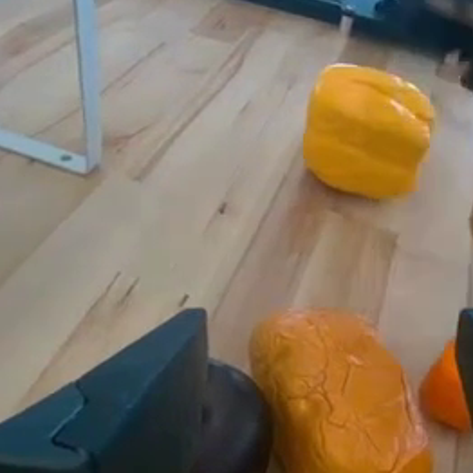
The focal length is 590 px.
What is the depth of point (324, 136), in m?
0.349
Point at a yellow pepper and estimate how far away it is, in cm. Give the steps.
Location: (370, 112)
Edges: (352, 191), (382, 70)
Span in pixels = sqrt((382 - 352)^2 + (191 - 70)^2) = 125 px
True span: about 7.5 cm
Depth = focal length * true span / span in pixels = 590 * 7.5 / 125 = 35.4 cm
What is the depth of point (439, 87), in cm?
51.8
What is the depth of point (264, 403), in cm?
20.4
